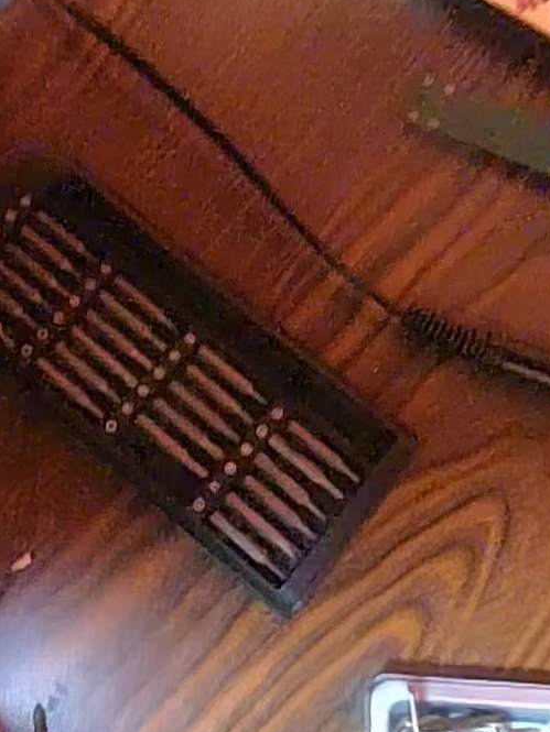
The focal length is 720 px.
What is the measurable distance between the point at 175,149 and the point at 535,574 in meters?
0.176

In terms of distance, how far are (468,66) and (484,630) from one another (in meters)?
0.186

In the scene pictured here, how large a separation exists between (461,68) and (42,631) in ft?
0.754

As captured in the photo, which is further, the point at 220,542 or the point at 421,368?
the point at 421,368

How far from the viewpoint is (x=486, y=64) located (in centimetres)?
24.8

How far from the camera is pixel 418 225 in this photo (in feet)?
0.794

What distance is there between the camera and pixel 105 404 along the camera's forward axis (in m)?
0.214

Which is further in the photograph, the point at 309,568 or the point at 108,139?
the point at 108,139

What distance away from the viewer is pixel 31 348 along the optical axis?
0.710ft

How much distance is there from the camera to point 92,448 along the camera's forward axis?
0.216 metres

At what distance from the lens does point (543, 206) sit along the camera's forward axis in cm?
24.2

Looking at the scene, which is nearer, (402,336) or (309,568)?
(309,568)

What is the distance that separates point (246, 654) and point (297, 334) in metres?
0.096

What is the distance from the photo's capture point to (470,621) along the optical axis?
0.715 ft

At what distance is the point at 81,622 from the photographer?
0.701ft

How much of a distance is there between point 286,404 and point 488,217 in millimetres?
97

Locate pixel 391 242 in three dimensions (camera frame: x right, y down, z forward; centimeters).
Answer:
(3.9, -4.2, 23.9)

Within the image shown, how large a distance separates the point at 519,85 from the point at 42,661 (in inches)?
9.48

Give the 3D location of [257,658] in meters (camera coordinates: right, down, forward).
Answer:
(-0.006, 0.084, 0.213)

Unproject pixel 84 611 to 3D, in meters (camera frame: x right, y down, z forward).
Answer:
(-0.057, 0.072, 0.215)

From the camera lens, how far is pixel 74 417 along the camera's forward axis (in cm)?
21.6
